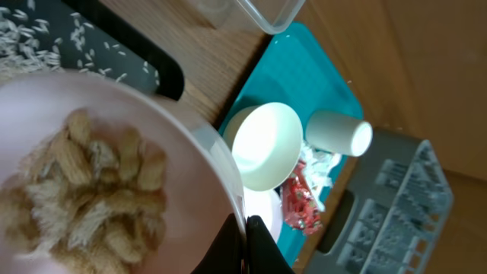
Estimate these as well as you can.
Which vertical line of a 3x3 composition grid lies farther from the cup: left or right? left
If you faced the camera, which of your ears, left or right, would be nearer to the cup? left
